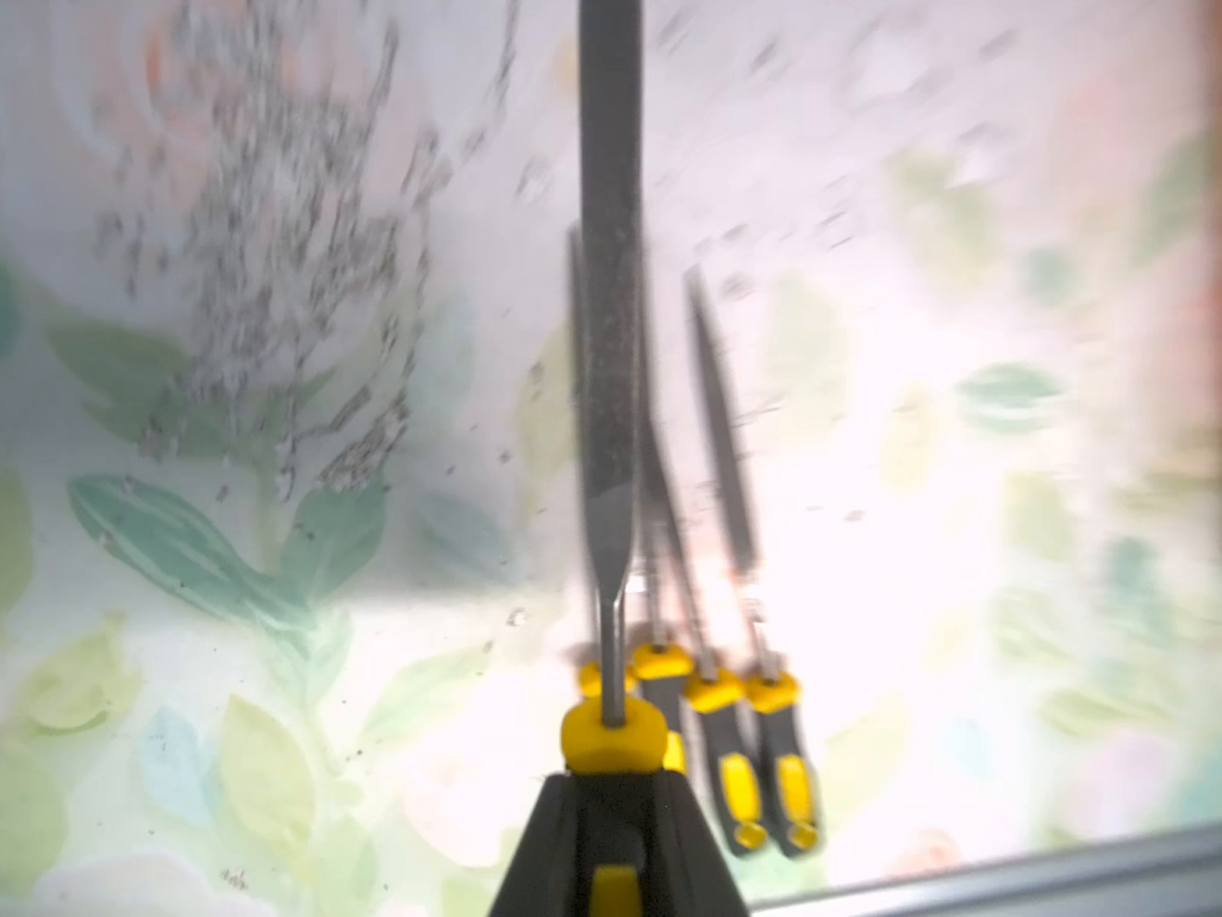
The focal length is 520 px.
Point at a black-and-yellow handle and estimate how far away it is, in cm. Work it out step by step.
Position in the image: (788, 778)
Edge pixels: (771, 682), (799, 855)
Span in the image = sqrt((799 - 771)^2 + (855 - 682)^2) = 175 px
Actual span ≈ 5.5 cm
Distance = focal length * actual span / span in the image = 520 * 5.5 / 175 = 16.3 cm
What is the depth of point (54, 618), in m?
0.135
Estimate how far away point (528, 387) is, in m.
0.139
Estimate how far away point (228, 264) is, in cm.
12.3
